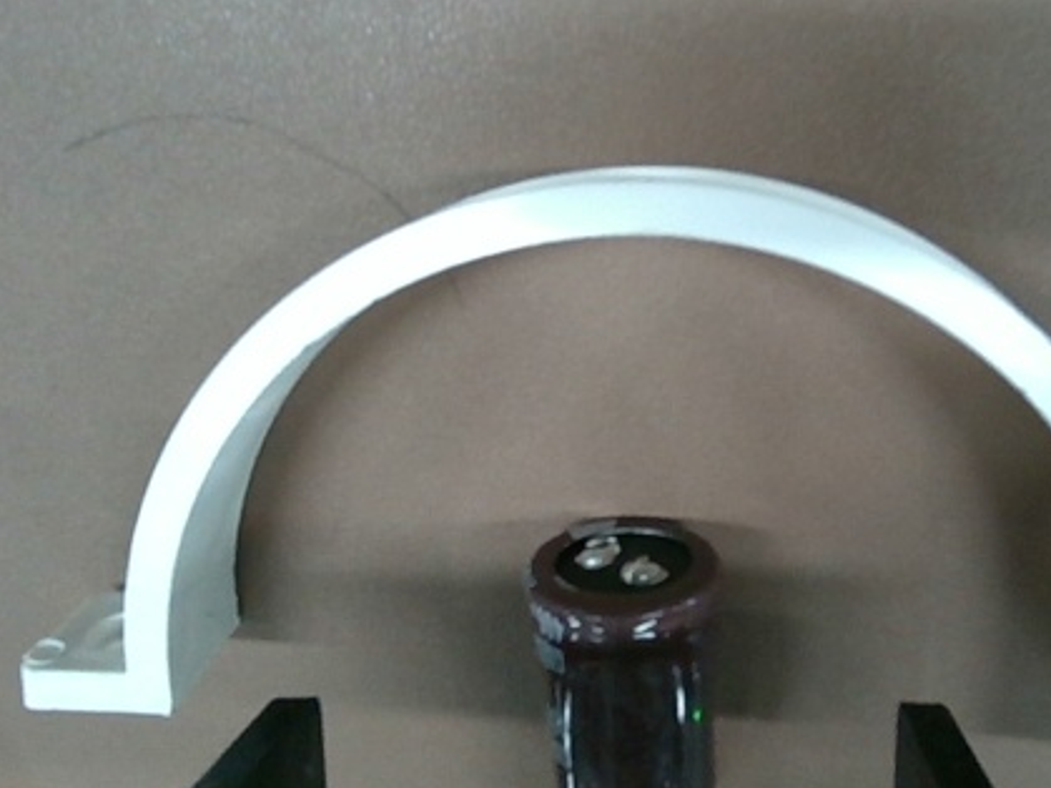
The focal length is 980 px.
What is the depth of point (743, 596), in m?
0.167
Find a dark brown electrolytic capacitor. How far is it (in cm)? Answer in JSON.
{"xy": [625, 739], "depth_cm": 14.6}
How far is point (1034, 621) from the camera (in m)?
0.164
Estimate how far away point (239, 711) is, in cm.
18.2
